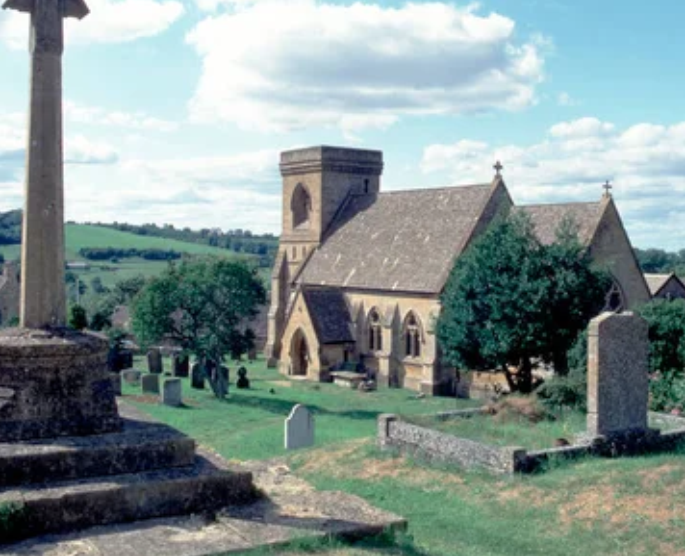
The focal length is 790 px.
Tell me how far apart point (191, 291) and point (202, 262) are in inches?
73.1

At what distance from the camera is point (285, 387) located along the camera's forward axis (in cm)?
3516

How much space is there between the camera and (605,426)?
49.9 ft

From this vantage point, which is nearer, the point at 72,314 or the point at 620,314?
the point at 620,314

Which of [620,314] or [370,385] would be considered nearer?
[620,314]

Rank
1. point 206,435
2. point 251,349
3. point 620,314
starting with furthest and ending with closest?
1. point 251,349
2. point 206,435
3. point 620,314

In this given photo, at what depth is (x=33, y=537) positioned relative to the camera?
7680 mm

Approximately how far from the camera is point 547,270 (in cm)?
2679

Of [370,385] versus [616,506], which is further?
[370,385]

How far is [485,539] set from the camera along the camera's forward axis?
11.2 m

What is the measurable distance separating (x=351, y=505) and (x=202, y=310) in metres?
24.1

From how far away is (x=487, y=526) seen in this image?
1195cm

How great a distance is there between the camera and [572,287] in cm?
2622

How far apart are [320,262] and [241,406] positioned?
1810cm

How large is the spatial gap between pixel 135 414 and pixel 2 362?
7.81 feet

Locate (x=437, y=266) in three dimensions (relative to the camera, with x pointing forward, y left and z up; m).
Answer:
(37.56, -4.51, 0.55)

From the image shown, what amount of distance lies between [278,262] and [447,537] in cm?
3781

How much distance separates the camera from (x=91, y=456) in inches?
342

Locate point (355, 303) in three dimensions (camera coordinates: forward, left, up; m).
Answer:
(41.37, -0.64, -1.30)

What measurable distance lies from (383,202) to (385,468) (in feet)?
98.5

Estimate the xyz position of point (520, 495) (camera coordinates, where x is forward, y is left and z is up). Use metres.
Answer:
(13.14, -2.91, -3.56)

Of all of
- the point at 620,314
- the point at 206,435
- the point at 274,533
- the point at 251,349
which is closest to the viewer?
the point at 274,533

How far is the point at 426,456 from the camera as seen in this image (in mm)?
16043
